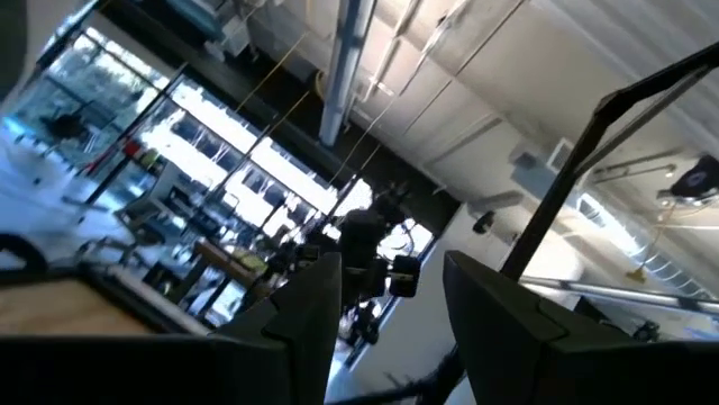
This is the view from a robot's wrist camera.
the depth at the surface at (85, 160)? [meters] 3.906 meters.
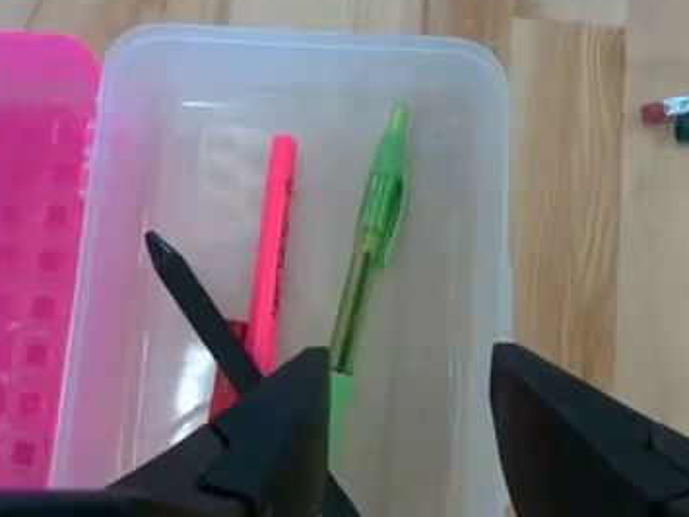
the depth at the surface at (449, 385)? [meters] 0.215 meters.
